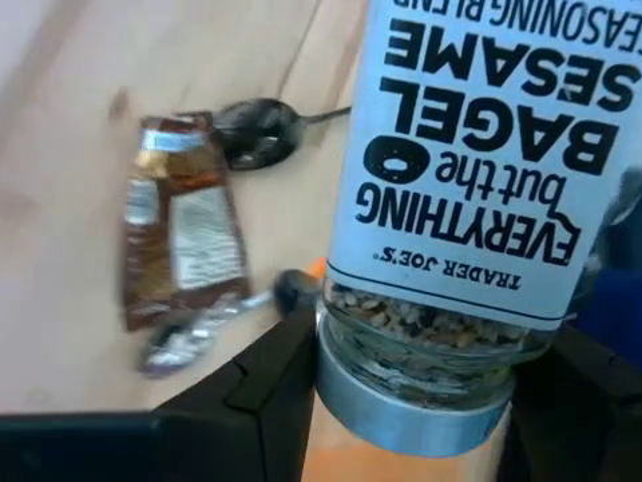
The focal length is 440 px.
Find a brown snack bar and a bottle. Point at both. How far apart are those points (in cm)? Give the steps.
Brown snack bar: at (185, 256), depth: about 26.3 cm
Bottle: at (503, 89), depth: about 5.8 cm
Offset in the image plane: about 13.2 cm
Depth offset = 26.3 - 5.8 = 20.5 cm
Straight-line distance = sqrt(offset in the image plane^2 + depth offset^2) = sqrt(13.2^2 + 20.5^2) = 24.4 cm
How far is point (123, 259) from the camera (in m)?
0.24
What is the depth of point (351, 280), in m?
0.07
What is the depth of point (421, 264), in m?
0.07
